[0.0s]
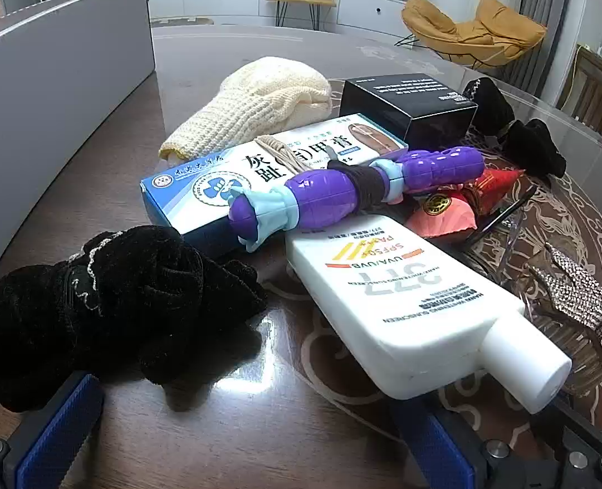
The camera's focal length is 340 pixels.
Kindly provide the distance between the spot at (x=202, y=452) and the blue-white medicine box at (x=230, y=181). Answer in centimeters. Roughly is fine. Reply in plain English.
About 11cm apart.
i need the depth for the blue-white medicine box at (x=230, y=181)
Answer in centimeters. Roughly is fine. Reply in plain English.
I'd say 14cm.
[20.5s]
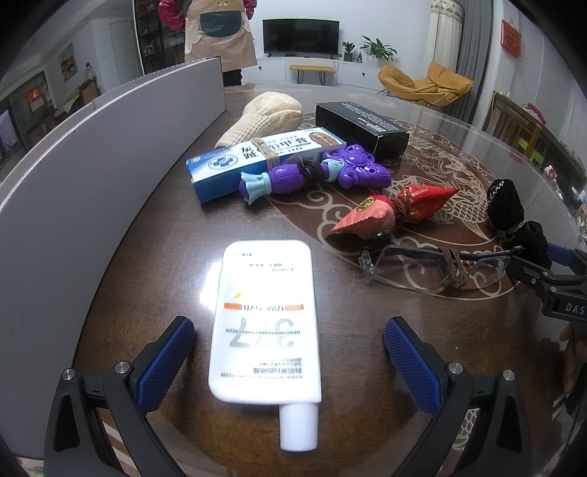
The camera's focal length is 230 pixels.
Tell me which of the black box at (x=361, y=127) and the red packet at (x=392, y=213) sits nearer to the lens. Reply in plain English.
Should be the red packet.
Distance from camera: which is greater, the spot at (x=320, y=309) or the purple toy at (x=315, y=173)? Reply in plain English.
The farther one is the purple toy at (x=315, y=173).
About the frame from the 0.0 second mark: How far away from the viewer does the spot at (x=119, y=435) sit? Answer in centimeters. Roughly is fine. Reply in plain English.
9cm.
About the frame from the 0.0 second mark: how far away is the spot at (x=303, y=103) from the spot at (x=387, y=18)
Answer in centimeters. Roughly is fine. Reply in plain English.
The distance is about 278cm.
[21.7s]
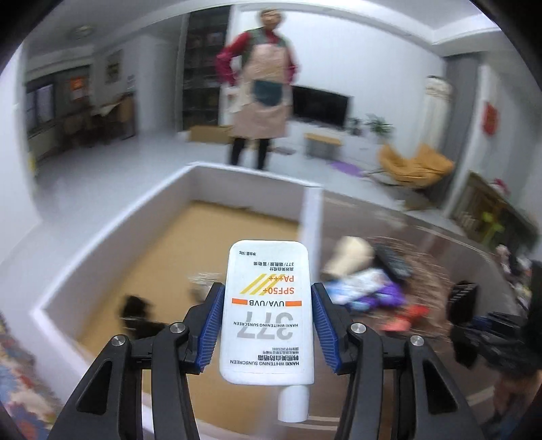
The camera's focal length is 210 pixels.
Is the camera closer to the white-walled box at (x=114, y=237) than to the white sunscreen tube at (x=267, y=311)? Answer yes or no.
no
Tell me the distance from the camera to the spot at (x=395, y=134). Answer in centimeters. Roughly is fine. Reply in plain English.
The spot at (x=395, y=134) sits about 240cm away.
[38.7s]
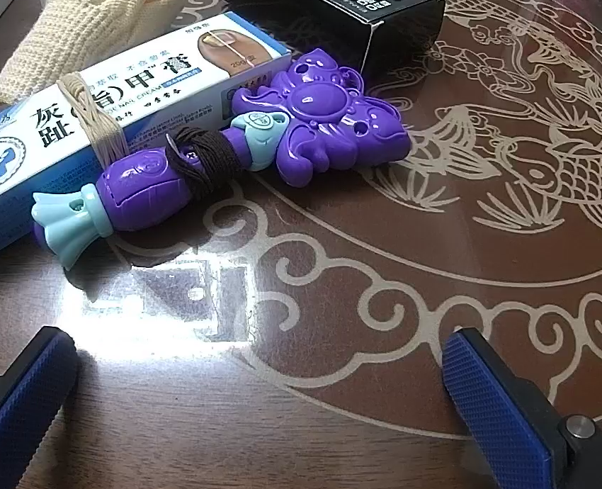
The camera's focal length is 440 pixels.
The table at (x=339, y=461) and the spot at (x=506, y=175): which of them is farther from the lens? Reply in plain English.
It would be the spot at (x=506, y=175).
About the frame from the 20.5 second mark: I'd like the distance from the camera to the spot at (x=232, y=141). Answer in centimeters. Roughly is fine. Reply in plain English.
About 20cm from the camera.
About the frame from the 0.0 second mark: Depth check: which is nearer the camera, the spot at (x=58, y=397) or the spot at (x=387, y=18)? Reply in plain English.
The spot at (x=58, y=397), by the look of it.
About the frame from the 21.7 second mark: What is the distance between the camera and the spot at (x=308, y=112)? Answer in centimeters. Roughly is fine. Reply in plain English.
I'd say 274cm.
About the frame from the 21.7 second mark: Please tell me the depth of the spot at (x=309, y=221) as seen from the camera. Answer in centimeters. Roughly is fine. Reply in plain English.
It's about 35cm away.
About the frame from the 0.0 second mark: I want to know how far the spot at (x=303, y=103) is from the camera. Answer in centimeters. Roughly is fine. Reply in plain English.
Somewhere near 19cm.
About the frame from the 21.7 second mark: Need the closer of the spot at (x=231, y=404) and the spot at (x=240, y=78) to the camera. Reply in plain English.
the spot at (x=231, y=404)
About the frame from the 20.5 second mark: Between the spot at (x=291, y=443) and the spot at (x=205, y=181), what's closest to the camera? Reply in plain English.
That would be the spot at (x=291, y=443).
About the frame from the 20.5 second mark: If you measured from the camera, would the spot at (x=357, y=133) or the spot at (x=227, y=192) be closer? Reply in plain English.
The spot at (x=227, y=192) is closer.
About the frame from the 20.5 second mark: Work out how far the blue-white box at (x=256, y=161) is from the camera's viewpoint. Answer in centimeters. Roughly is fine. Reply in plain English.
It's 17cm away.
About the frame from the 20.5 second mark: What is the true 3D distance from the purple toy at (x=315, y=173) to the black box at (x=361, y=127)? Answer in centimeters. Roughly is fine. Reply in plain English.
My estimate is 9cm.
